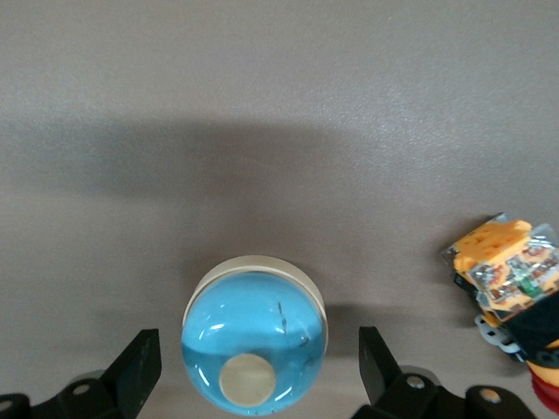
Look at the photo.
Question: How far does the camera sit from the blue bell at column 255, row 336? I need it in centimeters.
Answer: It's 12.0 cm away.

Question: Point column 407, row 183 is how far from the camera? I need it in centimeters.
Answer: I'd say 14.2 cm.

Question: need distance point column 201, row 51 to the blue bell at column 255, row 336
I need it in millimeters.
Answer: Close to 112 mm.

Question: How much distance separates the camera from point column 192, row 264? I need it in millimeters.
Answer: Roughly 153 mm.

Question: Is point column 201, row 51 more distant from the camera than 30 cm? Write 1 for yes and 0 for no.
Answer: 0

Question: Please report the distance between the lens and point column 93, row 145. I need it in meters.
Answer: Its depth is about 0.143 m.

